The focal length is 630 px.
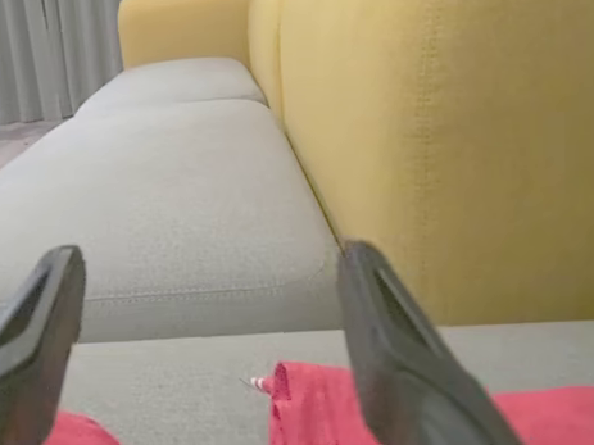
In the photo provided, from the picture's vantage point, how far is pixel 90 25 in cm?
353.7

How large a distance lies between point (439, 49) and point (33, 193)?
599 mm

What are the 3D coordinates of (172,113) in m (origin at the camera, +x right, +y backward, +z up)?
(-0.281, -1.410, 0.248)

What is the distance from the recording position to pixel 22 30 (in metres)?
3.493

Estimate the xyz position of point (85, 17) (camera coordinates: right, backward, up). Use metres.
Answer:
(-1.219, -3.519, 1.191)

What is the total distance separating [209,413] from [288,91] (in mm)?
1075

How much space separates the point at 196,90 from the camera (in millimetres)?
1847

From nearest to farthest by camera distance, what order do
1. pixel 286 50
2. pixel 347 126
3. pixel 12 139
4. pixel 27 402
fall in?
pixel 27 402 < pixel 347 126 < pixel 286 50 < pixel 12 139

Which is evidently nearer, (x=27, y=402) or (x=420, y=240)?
(x=27, y=402)

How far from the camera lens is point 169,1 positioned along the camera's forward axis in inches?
108.24

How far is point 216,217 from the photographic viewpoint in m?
0.729

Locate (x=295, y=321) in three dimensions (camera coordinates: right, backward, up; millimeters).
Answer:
(-2, -627, -97)

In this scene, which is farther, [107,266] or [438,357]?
[107,266]

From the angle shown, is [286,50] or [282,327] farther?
[286,50]

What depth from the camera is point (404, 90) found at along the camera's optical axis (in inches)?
21.73

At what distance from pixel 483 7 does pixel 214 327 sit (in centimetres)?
36.2

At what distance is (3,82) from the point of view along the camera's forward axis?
356.3 centimetres

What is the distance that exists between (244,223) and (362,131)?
170 millimetres

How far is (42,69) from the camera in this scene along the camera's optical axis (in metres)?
3.579

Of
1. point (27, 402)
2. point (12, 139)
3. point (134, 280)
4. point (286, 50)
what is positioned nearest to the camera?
point (27, 402)

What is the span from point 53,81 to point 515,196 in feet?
11.667

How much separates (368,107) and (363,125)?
2.7 cm

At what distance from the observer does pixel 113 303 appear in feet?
1.989
